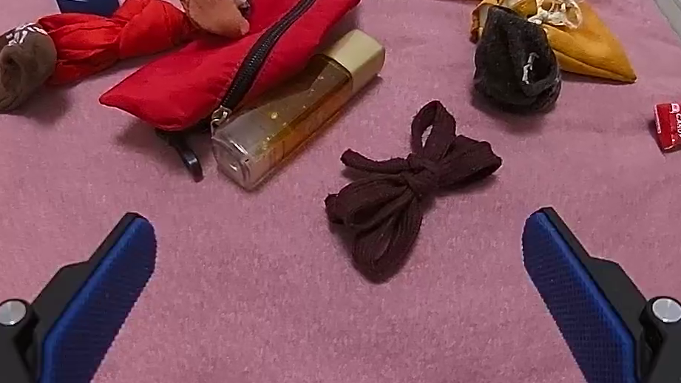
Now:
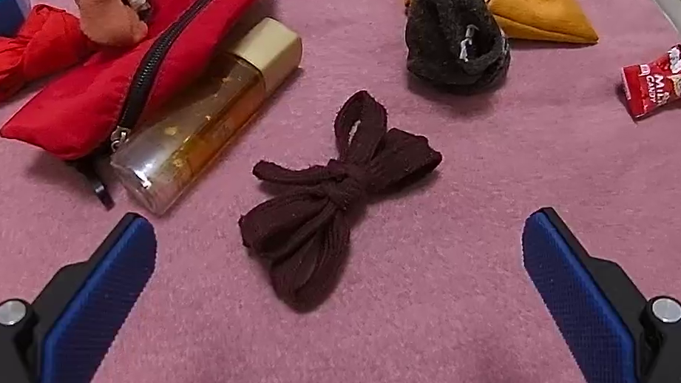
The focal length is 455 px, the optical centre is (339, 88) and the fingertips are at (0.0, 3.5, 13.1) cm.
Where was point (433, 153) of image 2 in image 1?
[495, 158]
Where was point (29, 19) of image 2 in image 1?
[126, 2]
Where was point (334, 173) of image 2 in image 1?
[413, 165]
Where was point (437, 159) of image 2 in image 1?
[497, 163]
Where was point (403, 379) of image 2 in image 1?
[457, 348]
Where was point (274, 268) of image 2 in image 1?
[358, 239]
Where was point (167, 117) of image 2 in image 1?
[266, 104]
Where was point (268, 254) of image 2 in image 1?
[355, 226]
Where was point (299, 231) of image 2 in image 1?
[382, 210]
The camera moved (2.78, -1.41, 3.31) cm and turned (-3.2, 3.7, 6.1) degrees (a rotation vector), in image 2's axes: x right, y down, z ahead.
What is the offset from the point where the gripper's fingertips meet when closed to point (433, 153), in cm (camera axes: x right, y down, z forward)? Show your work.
Match in image 1: (495, 158)
Lens distortion: small
With the camera's turn undone = (495, 158) rotated by (3.2, -3.7, -6.1) degrees = (467, 116)
Parallax in y = 116 - 153 = -37 px
Pixels from centre = 116 - 88 = 28 px
Depth = (focal length × move down - pixels from centre × move ahead) / parallax = (455 × (-1.41) - 28 × 3.31) / (-37) = (-641.55 - 92.68) / (-37) = -734.23 / (-37) = 19.8 cm
Right of the camera = (x - centre x) × depth / focal length = (433 - 339) × 19.8 / 455 = 4.1 cm
Down from the camera = (y - centre y) × depth / focal length = (153 - 88) × 19.8 / 455 = 2.8 cm
From the fingertips = (right, down, depth) - fingertips = (4.1, 2.8, 19.8) - (0.0, 3.5, 13.1) = (4.1, -0.7, 6.7) cm
Between the fingers? no
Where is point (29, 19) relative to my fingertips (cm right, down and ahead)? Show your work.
Match in image 1: (126, 2)
Lens distortion: too large to triangulate
Estimated depth ≈ 23.8 cm
Right of the camera ≈ -19.8 cm
Down from the camera ≈ -4.4 cm
From the fingertips = (right, down, depth) - fingertips = (-19.8, -4.4, 23.8) - (0.0, 3.5, 13.1) = (-19.8, -7.9, 10.7) cm
Between the fingers? no
